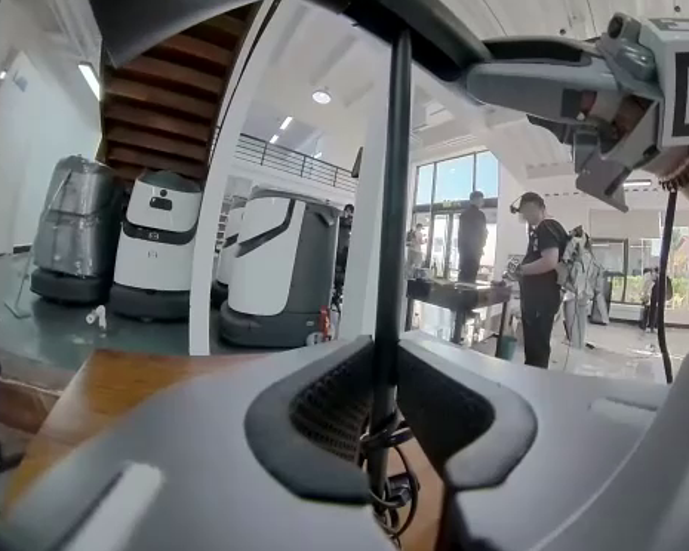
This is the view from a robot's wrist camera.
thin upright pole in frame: YES.
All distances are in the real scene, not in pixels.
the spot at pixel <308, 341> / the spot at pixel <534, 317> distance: 1.64 metres.
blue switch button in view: NO.
